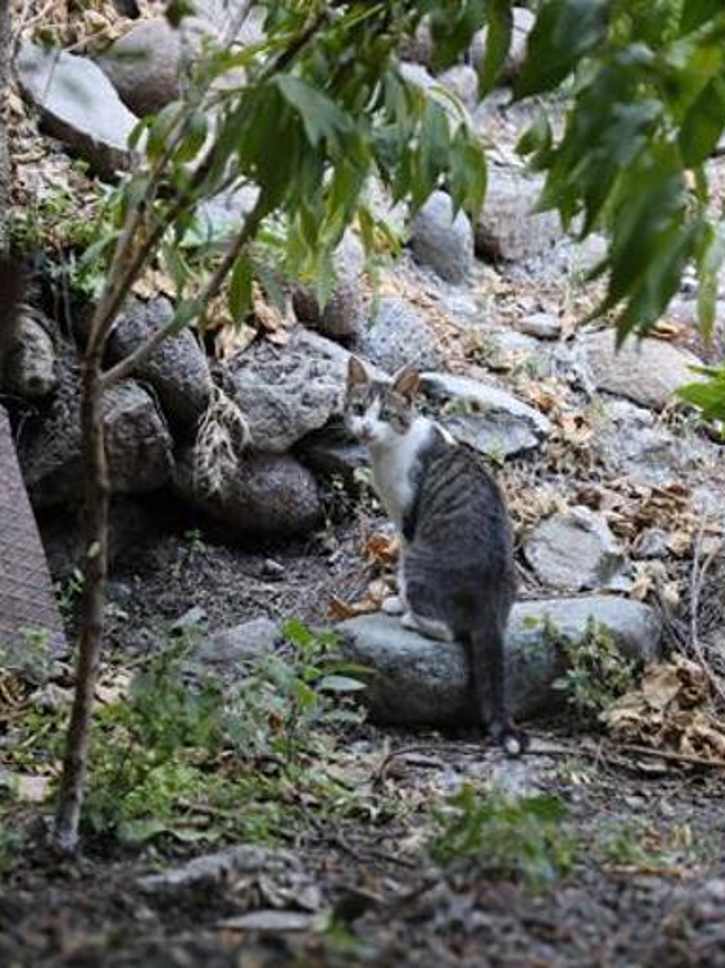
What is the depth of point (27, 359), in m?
12.523
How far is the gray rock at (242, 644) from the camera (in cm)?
1150.8
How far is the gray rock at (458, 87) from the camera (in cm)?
1832.8
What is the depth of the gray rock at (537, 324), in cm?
1593.0
